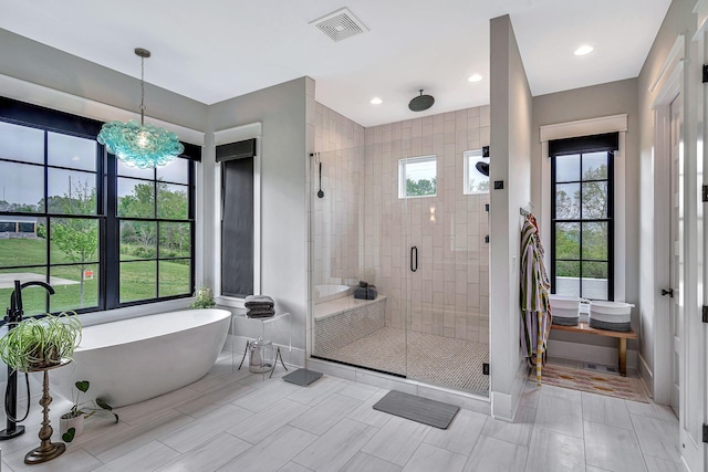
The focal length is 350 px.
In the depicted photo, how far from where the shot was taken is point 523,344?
310 centimetres

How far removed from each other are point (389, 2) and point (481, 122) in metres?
2.29

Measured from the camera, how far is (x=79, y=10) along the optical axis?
2516mm

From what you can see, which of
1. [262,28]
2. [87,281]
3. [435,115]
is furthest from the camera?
[435,115]

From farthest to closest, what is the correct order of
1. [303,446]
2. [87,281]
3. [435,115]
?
[435,115] → [87,281] → [303,446]

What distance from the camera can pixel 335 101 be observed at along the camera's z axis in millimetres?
4227

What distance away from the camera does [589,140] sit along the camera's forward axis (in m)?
3.70

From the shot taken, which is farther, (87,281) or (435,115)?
(435,115)

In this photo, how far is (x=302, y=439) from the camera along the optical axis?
91.0 inches

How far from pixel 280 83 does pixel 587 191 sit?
11.4 ft

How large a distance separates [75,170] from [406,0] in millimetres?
3174

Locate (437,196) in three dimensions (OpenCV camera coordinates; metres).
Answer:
(0.82, -0.39, 3.48)

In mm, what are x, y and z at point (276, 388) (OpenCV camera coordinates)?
(-682, 1335, 3096)

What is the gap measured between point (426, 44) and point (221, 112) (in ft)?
8.27

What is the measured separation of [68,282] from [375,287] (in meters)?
2.83

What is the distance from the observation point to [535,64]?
127 inches

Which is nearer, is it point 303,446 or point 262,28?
point 303,446

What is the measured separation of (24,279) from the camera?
2.88 m

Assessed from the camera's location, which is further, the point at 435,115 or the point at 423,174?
the point at 435,115

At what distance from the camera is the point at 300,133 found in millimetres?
3594

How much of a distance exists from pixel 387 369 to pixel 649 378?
2200mm

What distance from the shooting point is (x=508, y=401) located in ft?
8.28

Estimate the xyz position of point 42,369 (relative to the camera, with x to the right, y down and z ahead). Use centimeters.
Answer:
(-185, 80, 211)
